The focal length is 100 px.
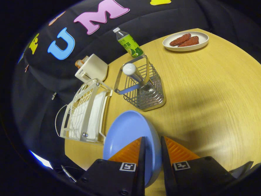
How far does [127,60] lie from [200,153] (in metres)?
0.557

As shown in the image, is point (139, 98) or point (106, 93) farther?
point (106, 93)

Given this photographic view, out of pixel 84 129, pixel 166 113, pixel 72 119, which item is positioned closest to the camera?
pixel 166 113

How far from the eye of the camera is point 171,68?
0.265 meters

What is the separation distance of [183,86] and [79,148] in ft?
1.890

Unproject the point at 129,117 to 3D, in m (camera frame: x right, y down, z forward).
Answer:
(-0.003, 0.052, 0.222)

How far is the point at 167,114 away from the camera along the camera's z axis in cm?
20.0

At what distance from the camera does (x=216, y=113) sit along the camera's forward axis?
0.411ft

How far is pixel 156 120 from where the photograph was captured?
210mm

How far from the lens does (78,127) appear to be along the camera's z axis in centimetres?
45.4

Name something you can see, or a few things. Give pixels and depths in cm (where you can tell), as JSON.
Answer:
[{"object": "wire basket", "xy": [144, 87]}, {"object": "table", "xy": [211, 93], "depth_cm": 15.0}, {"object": "plate", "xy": [129, 133], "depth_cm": 20.8}, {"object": "spoon", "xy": [135, 73]}, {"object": "toaster", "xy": [91, 68], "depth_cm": 46.3}, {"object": "bottle", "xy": [128, 43], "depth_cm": 35.4}]

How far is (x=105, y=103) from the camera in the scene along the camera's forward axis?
0.364m

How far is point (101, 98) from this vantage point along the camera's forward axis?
409 mm

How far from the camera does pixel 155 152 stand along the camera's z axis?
0.094 m

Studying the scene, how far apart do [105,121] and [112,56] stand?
587 mm

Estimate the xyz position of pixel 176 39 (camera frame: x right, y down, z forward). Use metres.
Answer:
(0.195, -0.329, 0.336)

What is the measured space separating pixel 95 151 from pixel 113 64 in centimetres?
58.1

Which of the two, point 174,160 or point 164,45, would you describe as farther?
point 164,45
